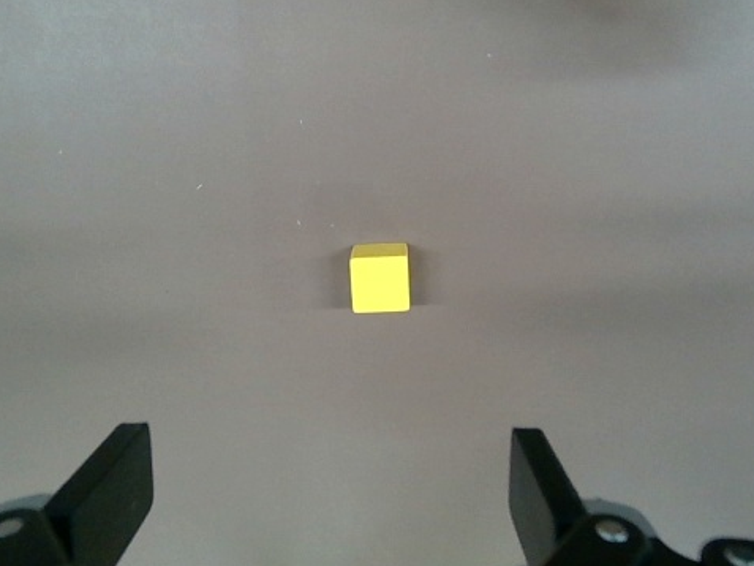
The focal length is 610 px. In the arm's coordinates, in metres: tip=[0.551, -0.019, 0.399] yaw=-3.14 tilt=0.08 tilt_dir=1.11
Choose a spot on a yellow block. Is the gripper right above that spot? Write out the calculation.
Yellow block: at (377, 280)
Where the gripper would land: (375, 205)
Error right in the image ≈ 0.002 m
Error up in the image ≈ -0.057 m
Image right, in the arm's axes = (cos(yaw), sin(yaw)) = (cos(-3.14), sin(-3.14)) = (-1.000, -0.002)
Image up, in the arm's axes = (-sin(yaw), cos(yaw)) = (0.002, -1.000)
Move = error right × image right + error up × image up = 0.002 × (-1.000, -0.002) + (-0.057) × (0.002, -1.000) = (-0.002, 0.057) m
Target = tip + move = (0.551, -0.019) + (-0.002, 0.057) = (0.549, 0.038) m
Length of the move = √((-0.002)² + 0.057²) = 0.057 m
Lined up (within 0.02 m)? 0.057 ≥ 0.02, so no
